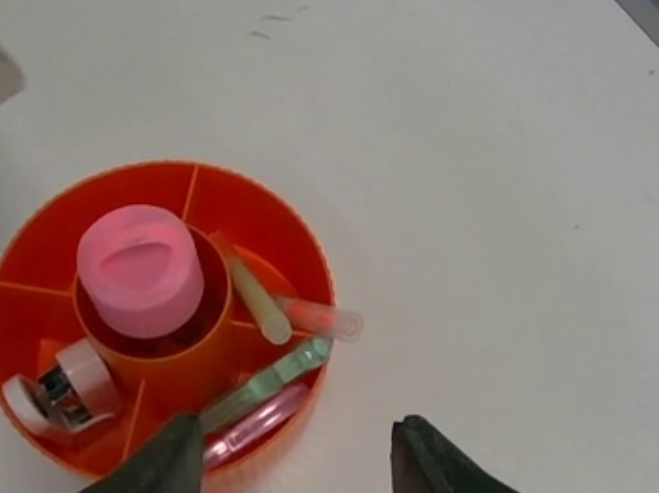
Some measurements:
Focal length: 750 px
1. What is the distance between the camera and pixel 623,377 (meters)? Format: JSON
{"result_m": 0.416}
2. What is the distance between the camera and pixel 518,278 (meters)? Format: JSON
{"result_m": 0.440}
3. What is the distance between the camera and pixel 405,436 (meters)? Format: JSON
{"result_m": 0.130}
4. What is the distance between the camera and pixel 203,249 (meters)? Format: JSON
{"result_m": 0.307}
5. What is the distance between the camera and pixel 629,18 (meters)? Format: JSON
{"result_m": 0.536}
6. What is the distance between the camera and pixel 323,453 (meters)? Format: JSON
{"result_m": 0.384}
